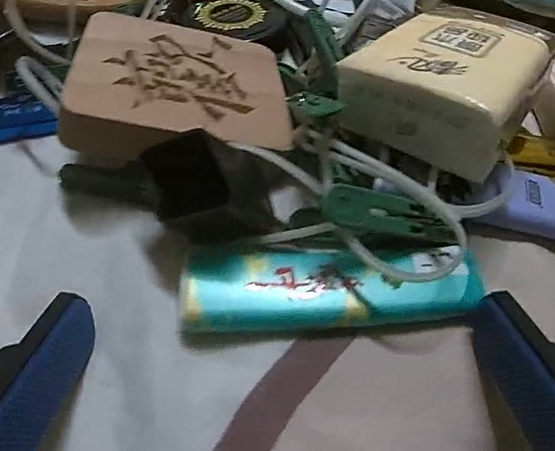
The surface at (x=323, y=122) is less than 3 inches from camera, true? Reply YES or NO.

NO

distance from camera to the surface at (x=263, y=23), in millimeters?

Somewhere near 182 millimeters.

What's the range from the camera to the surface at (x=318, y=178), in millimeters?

137 millimeters or so.

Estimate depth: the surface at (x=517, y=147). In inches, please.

That's 5.8 inches.

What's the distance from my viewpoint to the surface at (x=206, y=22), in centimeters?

Roughly 17.9 centimeters.

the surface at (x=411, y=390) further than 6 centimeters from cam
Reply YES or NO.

YES

